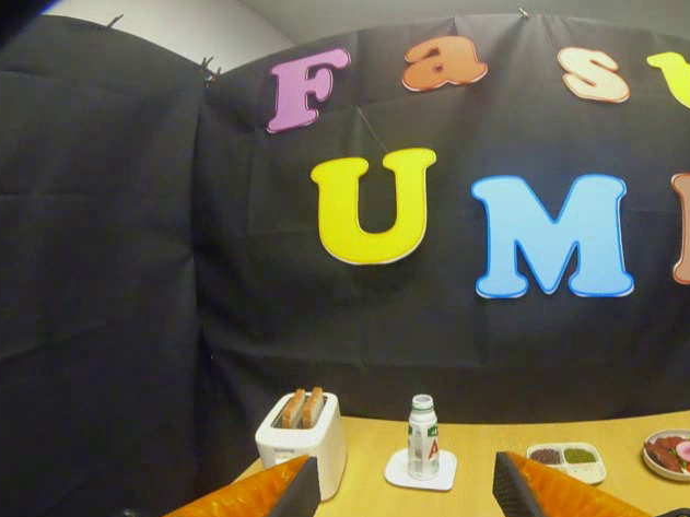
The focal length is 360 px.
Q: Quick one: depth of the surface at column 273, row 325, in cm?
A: The surface at column 273, row 325 sits about 92.0 cm away.
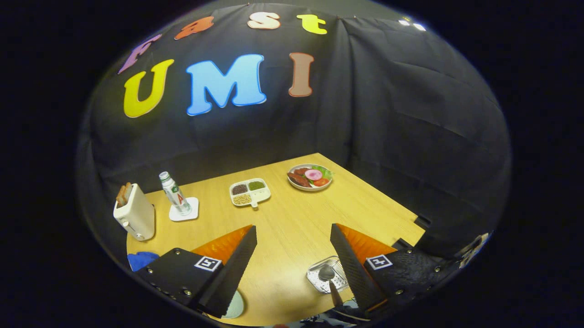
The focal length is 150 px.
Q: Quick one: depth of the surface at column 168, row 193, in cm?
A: The surface at column 168, row 193 sits about 35.6 cm away.
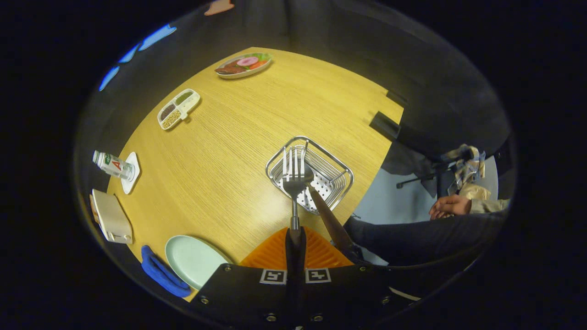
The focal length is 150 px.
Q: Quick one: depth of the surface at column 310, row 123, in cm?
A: The surface at column 310, row 123 sits about 29.4 cm away.
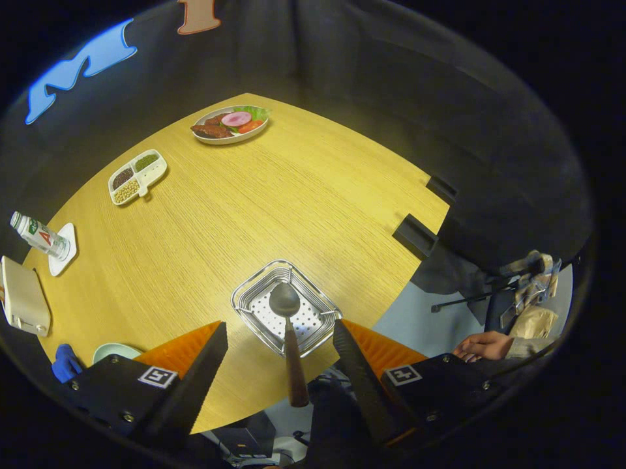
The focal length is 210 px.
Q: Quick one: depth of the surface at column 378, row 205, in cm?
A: The surface at column 378, row 205 sits about 35.0 cm away.
